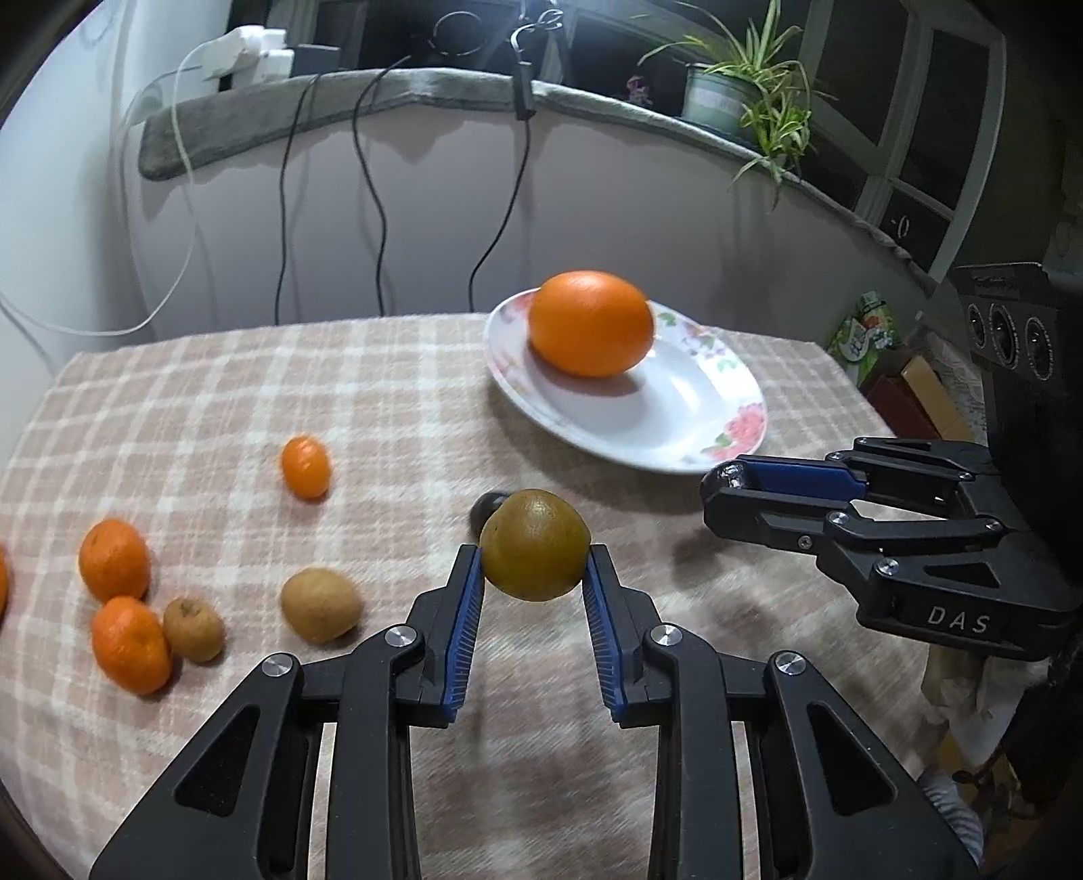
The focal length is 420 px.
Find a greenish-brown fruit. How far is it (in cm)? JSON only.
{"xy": [534, 543], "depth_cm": 10.6}
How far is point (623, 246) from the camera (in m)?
0.472
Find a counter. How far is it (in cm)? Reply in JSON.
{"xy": [202, 420], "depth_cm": 18.2}
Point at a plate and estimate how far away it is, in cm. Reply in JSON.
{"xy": [684, 420], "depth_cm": 24.7}
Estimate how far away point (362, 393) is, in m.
0.221
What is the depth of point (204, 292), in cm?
34.9
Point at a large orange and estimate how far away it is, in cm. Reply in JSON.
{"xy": [591, 321], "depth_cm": 21.7}
